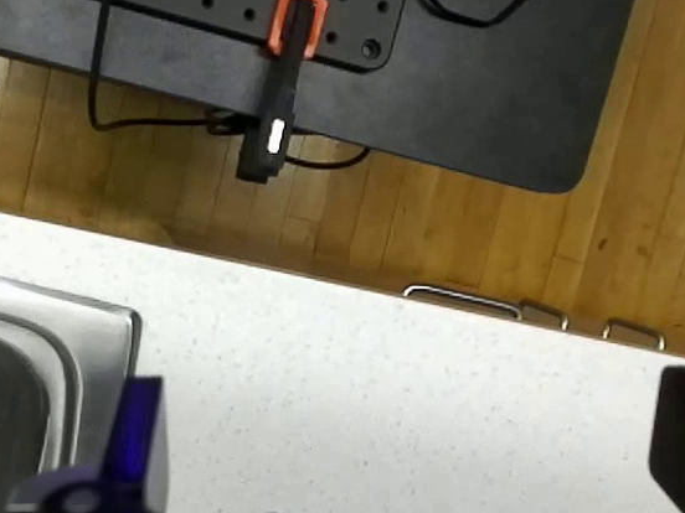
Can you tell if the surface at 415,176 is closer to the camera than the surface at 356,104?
No
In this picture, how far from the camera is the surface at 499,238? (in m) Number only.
1.55
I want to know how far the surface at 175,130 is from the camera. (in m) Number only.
1.41
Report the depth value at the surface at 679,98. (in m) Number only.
1.60
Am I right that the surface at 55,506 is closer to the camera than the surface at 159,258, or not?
Yes
